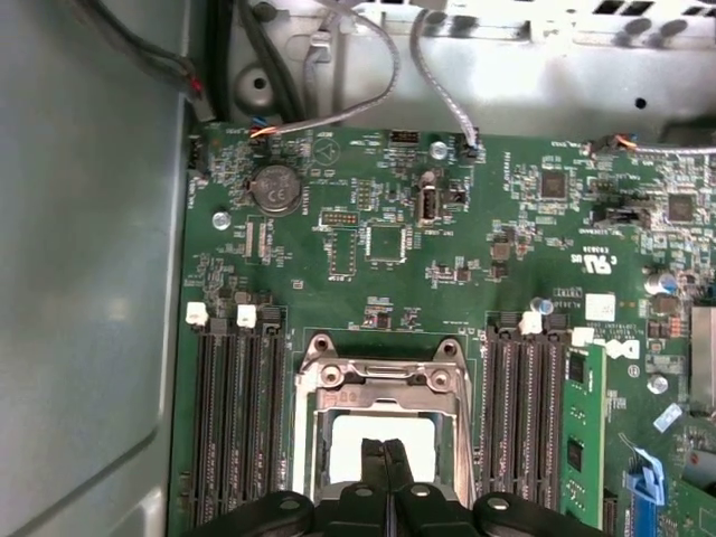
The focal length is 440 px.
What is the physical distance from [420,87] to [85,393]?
0.613 ft

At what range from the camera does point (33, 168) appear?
107mm

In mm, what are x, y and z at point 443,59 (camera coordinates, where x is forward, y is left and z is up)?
(214, -41, 104)

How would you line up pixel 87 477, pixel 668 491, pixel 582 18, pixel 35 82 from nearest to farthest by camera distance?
pixel 35 82 → pixel 87 477 → pixel 668 491 → pixel 582 18

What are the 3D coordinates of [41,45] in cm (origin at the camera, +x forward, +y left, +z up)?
(10.8, 7.8, 5.7)

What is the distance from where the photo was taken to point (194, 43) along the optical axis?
197mm

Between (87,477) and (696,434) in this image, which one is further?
(696,434)

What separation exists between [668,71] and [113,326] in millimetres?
269

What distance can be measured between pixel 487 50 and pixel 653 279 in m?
0.131

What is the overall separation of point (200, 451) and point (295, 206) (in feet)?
0.370

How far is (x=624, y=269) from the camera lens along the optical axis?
0.195 metres

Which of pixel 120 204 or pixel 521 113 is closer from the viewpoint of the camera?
pixel 120 204

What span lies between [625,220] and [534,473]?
0.115 m

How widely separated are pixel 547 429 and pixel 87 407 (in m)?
0.174

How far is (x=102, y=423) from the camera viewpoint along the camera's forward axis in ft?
0.462

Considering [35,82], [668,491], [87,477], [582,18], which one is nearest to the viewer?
[35,82]

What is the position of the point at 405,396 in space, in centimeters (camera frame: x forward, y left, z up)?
(18.5, -2.0, -5.1)

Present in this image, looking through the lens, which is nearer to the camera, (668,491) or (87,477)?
(87,477)

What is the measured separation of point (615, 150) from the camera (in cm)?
18.8

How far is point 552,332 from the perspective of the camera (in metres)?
0.177

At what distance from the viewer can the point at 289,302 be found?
0.635ft

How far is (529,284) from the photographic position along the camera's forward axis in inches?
7.67

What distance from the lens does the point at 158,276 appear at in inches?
7.03
